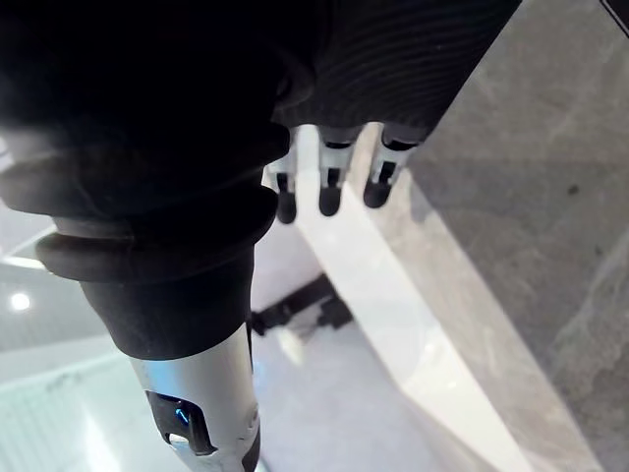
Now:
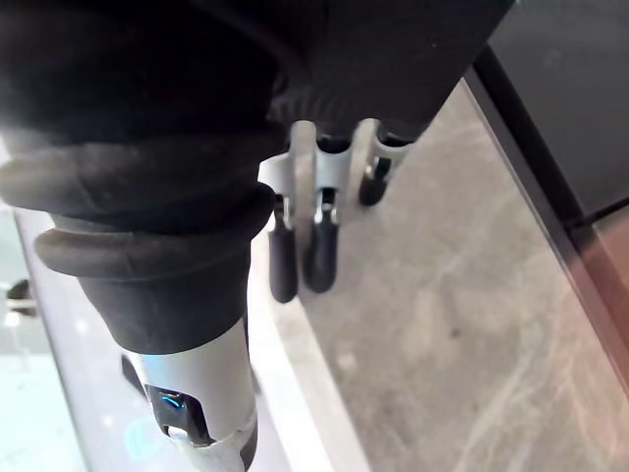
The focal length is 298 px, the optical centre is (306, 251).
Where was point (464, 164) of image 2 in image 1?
[562, 19]
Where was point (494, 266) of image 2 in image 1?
[608, 120]
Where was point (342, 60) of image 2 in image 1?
on the gripper
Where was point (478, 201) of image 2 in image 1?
[582, 55]
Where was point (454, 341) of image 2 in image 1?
[573, 197]
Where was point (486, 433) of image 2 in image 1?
[611, 273]
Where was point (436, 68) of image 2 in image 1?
on the gripper
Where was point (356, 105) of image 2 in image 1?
on the gripper
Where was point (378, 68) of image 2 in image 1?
on the gripper
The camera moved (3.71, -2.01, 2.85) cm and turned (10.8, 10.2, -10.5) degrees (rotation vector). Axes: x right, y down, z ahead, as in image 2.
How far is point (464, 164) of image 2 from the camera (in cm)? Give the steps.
In image 1: (562, 19)
Lens distortion: too large to triangulate
Depth ≈ 19.1 cm
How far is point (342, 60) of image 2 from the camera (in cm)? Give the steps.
In image 1: it moves with the camera, so can't triangulate
Depth ≈ 6.0 cm
